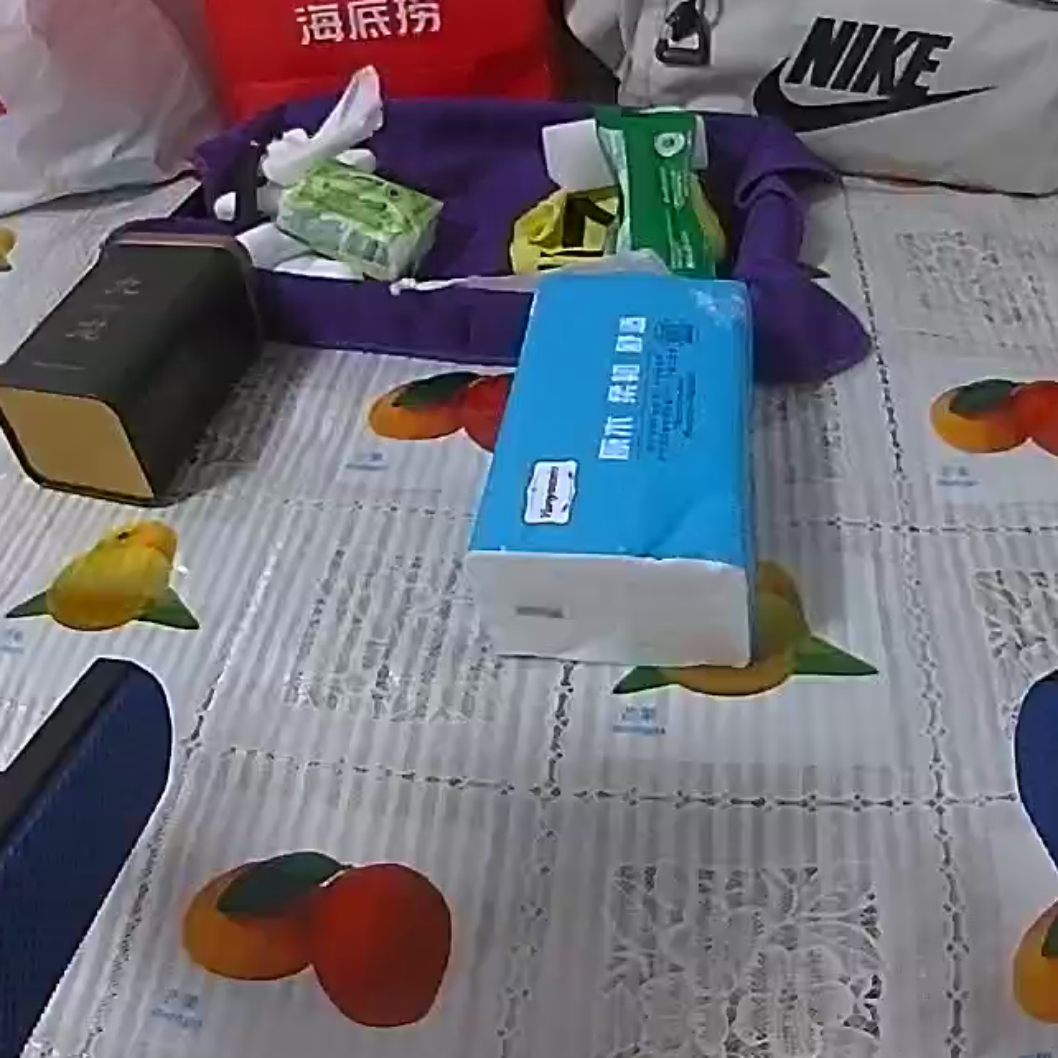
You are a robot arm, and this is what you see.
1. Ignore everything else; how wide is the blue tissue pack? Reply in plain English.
Approximately 8.5 cm.
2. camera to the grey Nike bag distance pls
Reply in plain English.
Depth: 53.9 cm.
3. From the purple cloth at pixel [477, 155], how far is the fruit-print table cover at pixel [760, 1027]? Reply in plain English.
Close to 51.7 cm.
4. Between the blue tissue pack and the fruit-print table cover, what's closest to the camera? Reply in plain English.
The fruit-print table cover is the nearer one.
